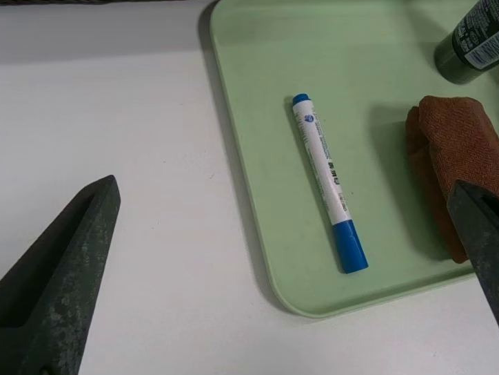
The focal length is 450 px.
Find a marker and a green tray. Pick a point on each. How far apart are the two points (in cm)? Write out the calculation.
Marker: pixel (351, 255), depth ≈ 32.8 cm
Green tray: pixel (335, 45), depth ≈ 39.3 cm
Difference in the image plane ≈ 17.7 cm
Depth difference = 39.3 − 32.8 = 6.5 cm
Distance = √(difference in the image plane² + depth difference²) = √(17.7² + 6.5²) = 18.9 cm
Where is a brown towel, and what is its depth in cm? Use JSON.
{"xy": [455, 148], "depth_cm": 32.8}
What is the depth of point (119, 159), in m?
0.32
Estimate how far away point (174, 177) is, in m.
0.33
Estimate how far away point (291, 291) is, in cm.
32.1
